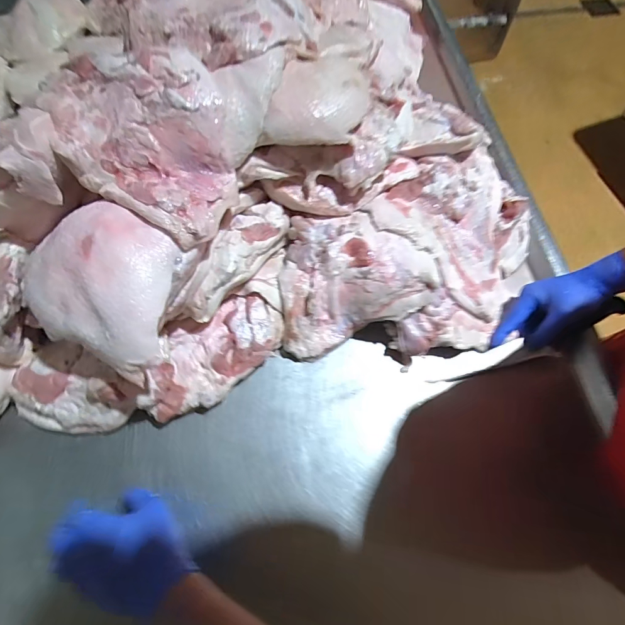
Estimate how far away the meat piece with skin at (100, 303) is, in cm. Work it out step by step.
Edge pixels: (23, 276), (163, 350)
Real span ≈ 17.0 cm
Span in pixels = √((163 − 23)² + (350 − 276)²) = 158 px
Focal length ≈ 380 px
Depth = focal length × real span / span in pixels = 380 × 17.0 / 158 = 40.9 cm
